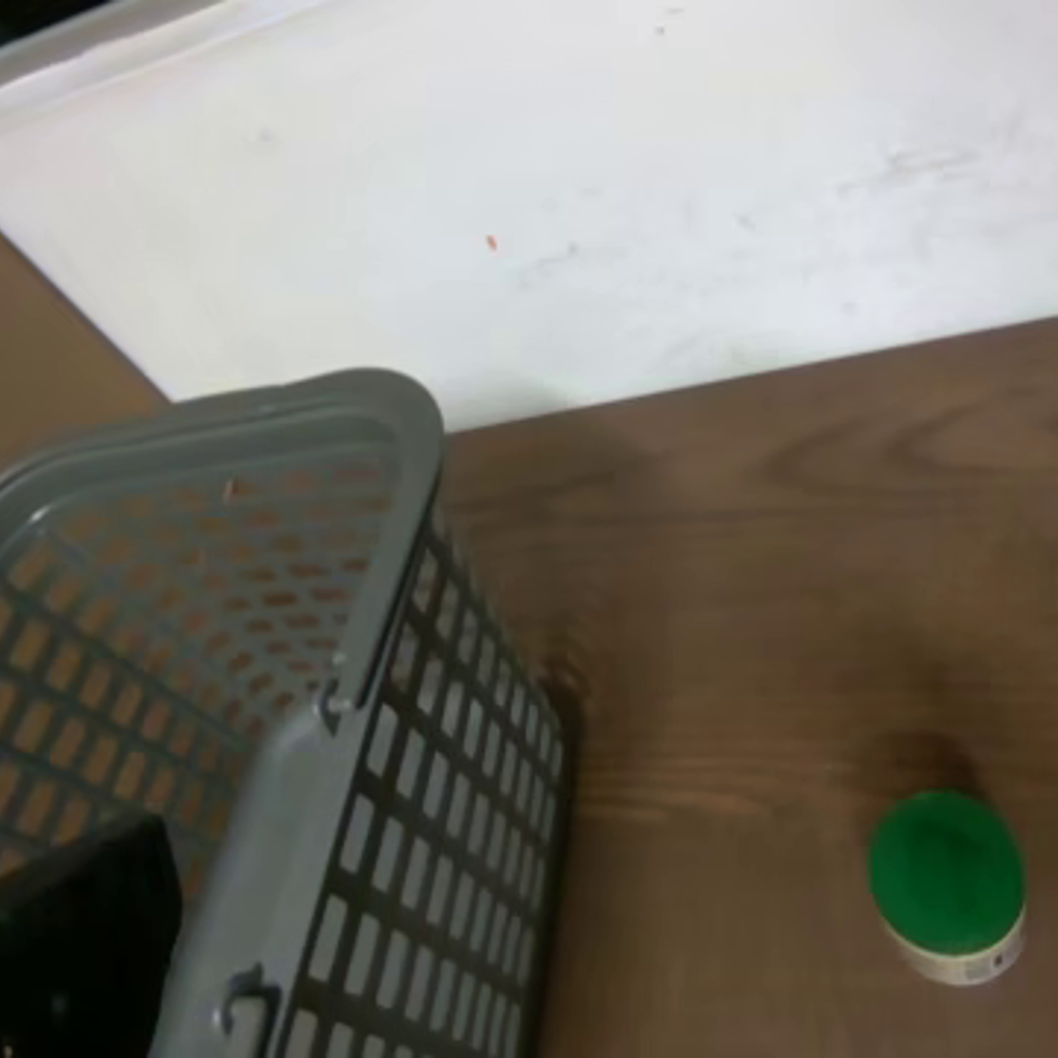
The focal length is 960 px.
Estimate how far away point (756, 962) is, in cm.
49.2
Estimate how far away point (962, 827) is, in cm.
41.8
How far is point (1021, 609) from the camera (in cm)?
55.6
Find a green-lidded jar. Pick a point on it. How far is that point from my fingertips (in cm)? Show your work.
Where the fingertips would meet: pixel (613, 868), depth: about 9.5 cm
Green-lidded jar: pixel (944, 853), depth: about 41.4 cm
Forward = object depth - fingertip depth = 41.4 - 9.5 = 31.9 cm
Right of the fingertips: about 14.1 cm
Down from the fingertips: about 10.7 cm
Distance = sqrt(forward^2 + right^2 + down^2) = sqrt(31.9^2 + 14.1^2 + 10.7^2) = 36.5 cm
